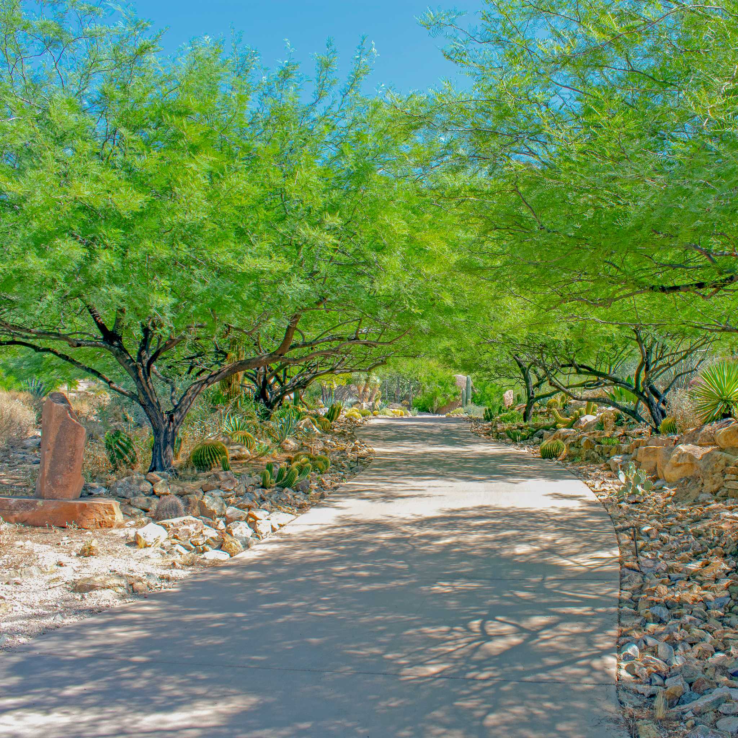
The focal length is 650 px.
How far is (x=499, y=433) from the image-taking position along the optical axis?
22.4 m

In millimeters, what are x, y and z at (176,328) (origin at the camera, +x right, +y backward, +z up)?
(-2618, -8836, 555)

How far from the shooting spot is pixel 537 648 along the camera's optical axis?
14.1 ft

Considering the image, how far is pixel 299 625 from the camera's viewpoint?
190 inches

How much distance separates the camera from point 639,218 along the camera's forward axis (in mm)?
5215

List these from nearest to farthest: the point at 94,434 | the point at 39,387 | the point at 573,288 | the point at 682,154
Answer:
the point at 682,154
the point at 573,288
the point at 94,434
the point at 39,387

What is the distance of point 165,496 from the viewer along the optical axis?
8.70 metres

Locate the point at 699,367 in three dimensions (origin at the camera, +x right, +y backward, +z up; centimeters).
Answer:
(1002, -1977, 5)

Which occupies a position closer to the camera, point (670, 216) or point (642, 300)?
point (670, 216)

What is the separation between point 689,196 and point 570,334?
39.1ft

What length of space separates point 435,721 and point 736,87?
487 centimetres

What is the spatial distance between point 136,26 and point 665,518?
390 inches

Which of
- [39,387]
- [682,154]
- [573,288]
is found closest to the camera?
[682,154]

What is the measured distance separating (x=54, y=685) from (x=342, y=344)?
10094mm

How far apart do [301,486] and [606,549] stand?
4890 mm

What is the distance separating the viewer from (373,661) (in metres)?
4.17

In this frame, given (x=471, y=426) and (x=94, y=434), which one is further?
(x=471, y=426)

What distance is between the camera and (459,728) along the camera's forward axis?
3361 millimetres

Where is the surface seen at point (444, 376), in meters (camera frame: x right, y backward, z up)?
(5.03, -43.22, -0.47)

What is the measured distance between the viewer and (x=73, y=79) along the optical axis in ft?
30.8

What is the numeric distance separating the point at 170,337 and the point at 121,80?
3776mm

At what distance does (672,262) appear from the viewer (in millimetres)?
6805

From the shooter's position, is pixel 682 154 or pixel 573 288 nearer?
pixel 682 154
